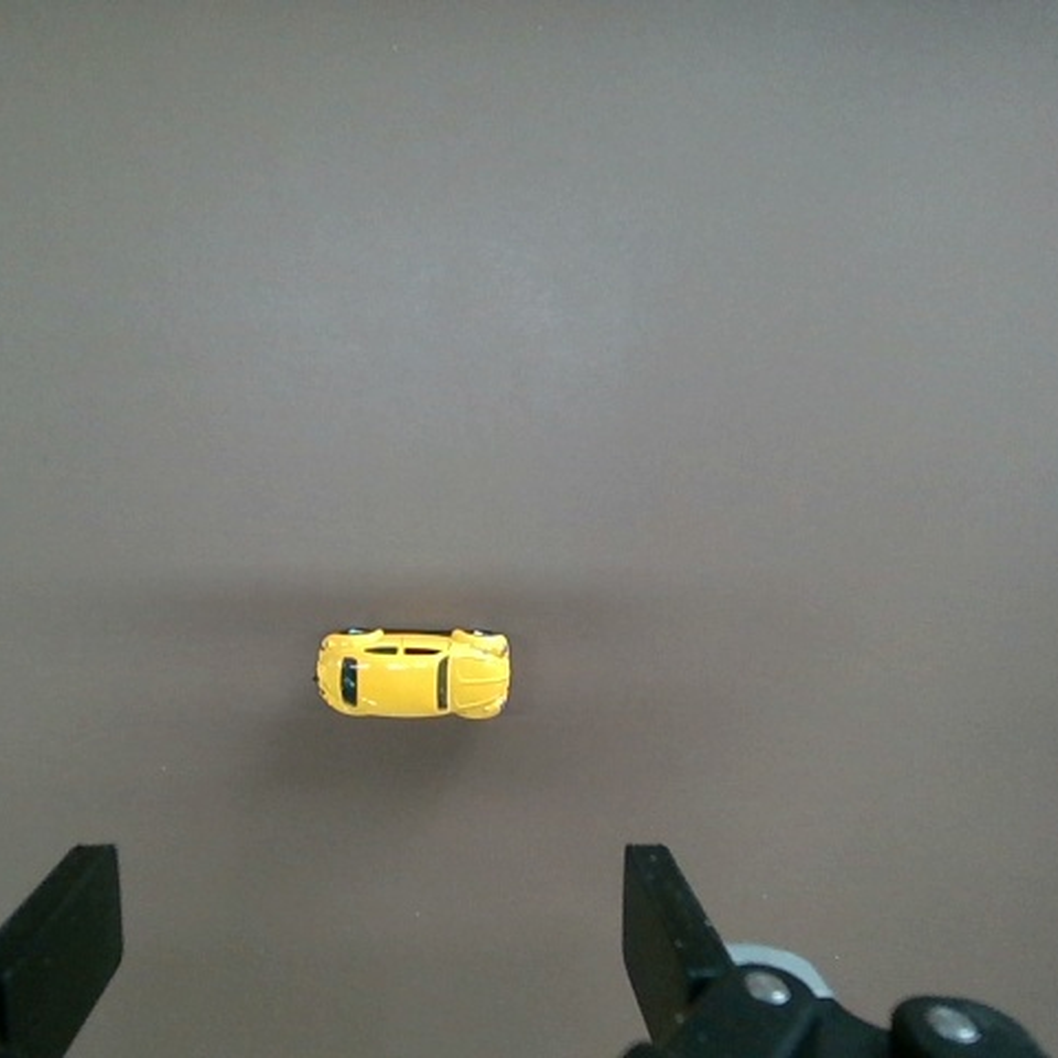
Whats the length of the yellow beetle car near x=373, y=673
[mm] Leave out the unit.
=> 104
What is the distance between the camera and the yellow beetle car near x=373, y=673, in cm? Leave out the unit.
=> 44.9
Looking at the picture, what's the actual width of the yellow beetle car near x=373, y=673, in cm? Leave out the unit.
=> 4.6
